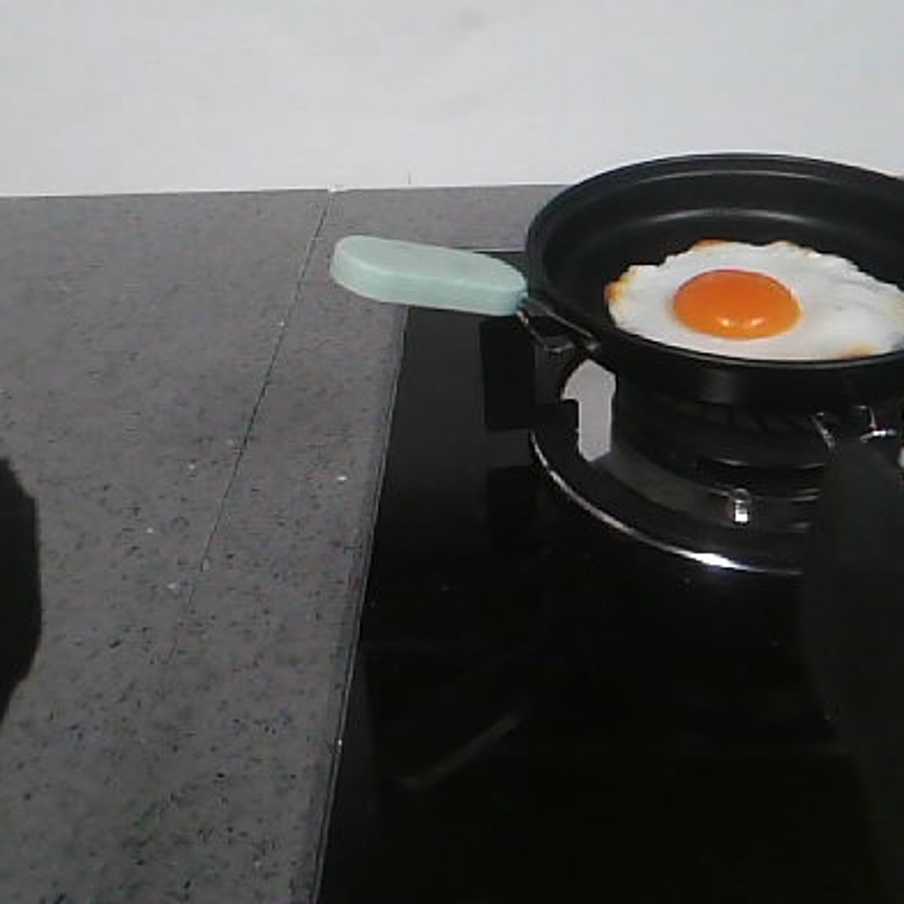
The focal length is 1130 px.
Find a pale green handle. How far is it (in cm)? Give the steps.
Position in the image: (395, 270)
Opposite edges: (333, 262), (527, 290)
Apparent size = √((527 - 333)² + (290 - 262)²) = 196 px
Physical size ≈ 6.3 cm
Distance from the camera = focal length · physical size / apparent size = 1130 · 6.3 / 196 = 36.3 cm
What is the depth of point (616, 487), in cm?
40.9
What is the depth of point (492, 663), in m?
0.354
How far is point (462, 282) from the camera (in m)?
0.348
